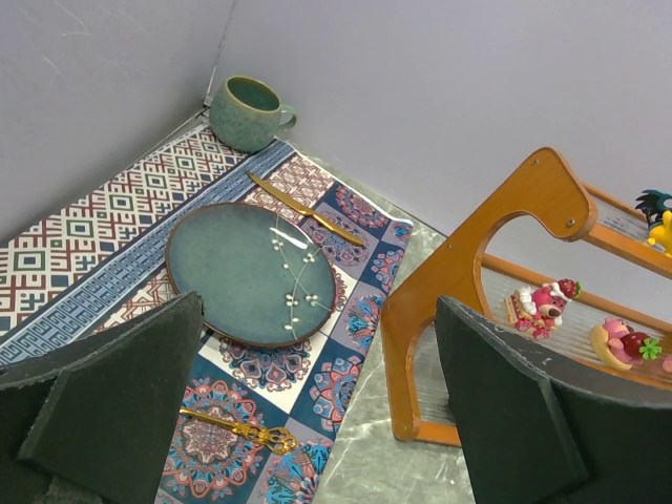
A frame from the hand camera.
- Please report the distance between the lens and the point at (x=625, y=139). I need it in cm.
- Somewhere near 61 cm.
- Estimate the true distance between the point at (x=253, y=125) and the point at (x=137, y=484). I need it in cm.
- Best guess: 58 cm.
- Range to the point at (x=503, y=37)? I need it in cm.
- Estimated at 57 cm.
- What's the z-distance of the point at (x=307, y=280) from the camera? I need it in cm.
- Looks like 54 cm.
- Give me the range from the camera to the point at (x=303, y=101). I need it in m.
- I'd estimate 0.71 m.
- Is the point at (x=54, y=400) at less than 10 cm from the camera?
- Yes.
